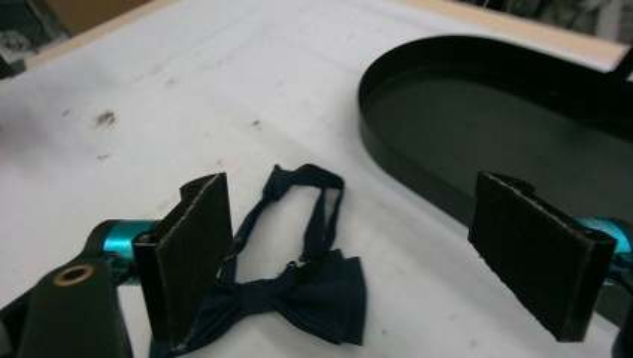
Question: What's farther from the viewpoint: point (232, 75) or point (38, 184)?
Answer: point (232, 75)

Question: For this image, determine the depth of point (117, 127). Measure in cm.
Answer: 30.8

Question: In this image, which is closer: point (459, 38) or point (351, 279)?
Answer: point (351, 279)

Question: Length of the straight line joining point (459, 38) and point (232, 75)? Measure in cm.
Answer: 21.9

